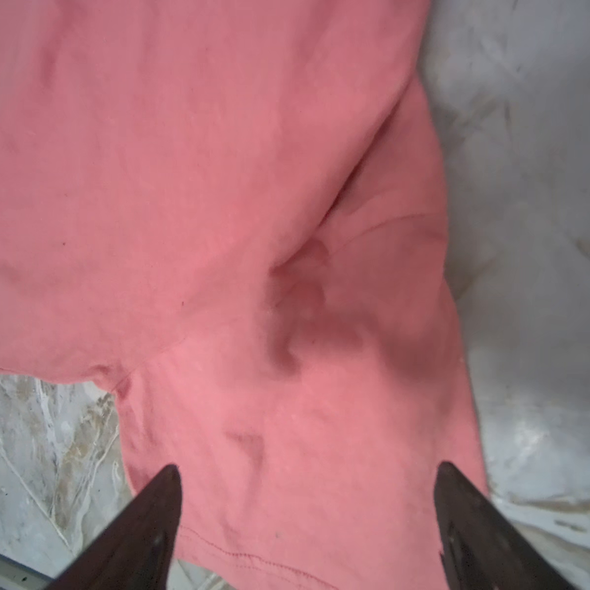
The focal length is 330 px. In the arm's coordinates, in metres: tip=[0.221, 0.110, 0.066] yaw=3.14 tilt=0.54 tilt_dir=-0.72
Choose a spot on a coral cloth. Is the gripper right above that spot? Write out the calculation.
Coral cloth: at (146, 191)
Where the gripper would land: (354, 402)
Offset right in the picture ≈ -0.106 m
Offset up in the picture ≈ 0.089 m
Picture right, in the arm's axes = (cos(yaw), sin(yaw)) = (cos(3.14), sin(3.14)) = (-1.000, 0.002)
Picture up, in the arm's axes = (-sin(yaw), cos(yaw)) = (-0.002, -1.000)
Move = offset right × picture right + offset up × picture up = -0.106 × (-1.000, 0.002) + 0.089 × (-0.002, -1.000) = (0.106, -0.089) m
Goal = tip + move = (0.221, 0.110) + (0.106, -0.089) = (0.327, 0.021) m
Distance to move = √(0.106² + (-0.089)²) = 0.138 m
Lined up (within 0.02 m)? 0.138 ≥ 0.02, so no
